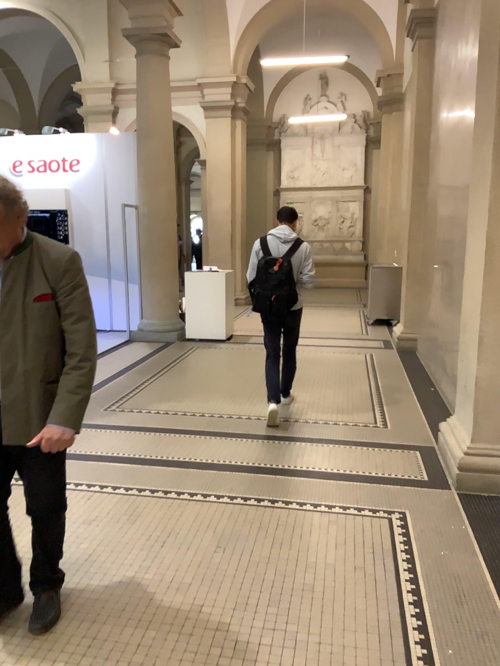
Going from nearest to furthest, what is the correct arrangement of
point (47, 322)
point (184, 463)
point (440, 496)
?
1. point (47, 322)
2. point (440, 496)
3. point (184, 463)

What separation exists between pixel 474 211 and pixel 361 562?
2198 millimetres

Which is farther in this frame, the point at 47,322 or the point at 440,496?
the point at 440,496

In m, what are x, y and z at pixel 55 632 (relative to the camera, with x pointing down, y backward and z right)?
(1.16, -2.14, -0.76)

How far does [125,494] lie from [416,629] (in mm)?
1794

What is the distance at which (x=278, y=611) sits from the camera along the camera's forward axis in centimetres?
226

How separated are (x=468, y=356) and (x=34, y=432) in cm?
264

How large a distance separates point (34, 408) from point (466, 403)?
2675 millimetres

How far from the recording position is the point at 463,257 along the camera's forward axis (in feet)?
11.9

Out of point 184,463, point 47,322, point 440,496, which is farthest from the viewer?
point 184,463

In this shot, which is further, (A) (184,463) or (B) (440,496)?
(A) (184,463)

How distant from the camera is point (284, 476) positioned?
3545 millimetres

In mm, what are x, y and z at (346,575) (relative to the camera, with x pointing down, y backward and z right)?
(1100, -2506, 429)

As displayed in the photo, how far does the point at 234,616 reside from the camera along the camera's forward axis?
2227 mm

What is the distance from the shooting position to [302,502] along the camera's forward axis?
10.5 feet

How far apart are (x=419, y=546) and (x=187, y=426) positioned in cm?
218

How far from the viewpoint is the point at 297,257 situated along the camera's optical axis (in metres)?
4.49

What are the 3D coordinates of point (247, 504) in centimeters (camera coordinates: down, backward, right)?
(99, -316, -2)

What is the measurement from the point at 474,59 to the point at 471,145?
1.68 ft

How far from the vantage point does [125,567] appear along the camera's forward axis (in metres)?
2.55

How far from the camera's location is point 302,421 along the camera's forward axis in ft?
14.9

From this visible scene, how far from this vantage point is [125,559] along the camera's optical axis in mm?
2613
